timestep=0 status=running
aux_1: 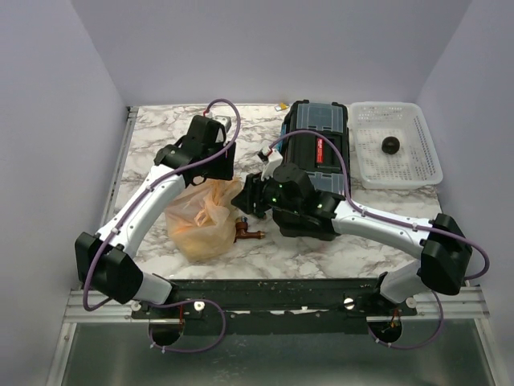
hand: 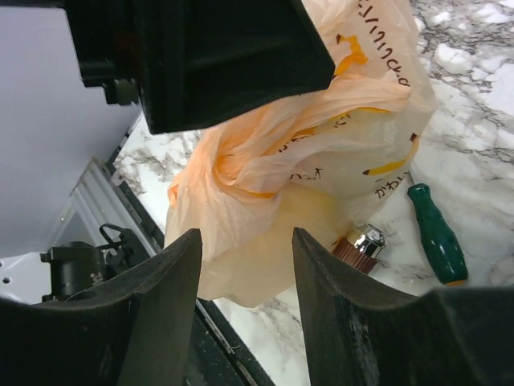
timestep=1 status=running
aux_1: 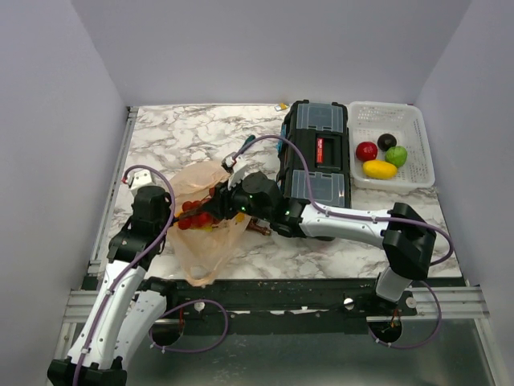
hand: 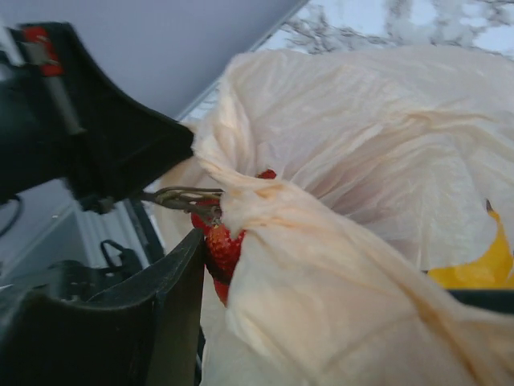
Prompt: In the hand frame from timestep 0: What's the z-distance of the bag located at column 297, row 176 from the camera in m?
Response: Approx. 0.231 meters

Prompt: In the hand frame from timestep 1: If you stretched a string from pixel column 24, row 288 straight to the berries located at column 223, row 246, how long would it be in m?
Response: Approx. 0.254 meters

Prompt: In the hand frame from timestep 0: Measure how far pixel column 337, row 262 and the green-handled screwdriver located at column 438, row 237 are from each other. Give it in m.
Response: Approx. 0.200 meters

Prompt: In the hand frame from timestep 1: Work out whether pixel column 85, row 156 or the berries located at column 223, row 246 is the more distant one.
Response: Pixel column 85, row 156

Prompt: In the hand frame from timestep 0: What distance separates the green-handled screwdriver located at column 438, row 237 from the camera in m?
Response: Approx. 0.257 meters

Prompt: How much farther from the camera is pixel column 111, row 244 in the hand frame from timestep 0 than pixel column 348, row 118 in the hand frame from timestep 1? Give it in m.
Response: 0.238 meters

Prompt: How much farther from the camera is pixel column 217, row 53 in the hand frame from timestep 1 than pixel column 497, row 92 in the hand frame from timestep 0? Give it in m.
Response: 0.243 meters

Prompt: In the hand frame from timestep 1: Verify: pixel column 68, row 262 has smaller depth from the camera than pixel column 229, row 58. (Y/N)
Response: Y

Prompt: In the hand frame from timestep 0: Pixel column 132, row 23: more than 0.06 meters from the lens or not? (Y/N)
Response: Y

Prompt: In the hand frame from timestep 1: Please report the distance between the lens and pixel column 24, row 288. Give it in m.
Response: Approx. 0.276 meters

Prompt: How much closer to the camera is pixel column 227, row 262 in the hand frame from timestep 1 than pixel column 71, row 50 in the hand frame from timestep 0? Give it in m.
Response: 0.357 meters

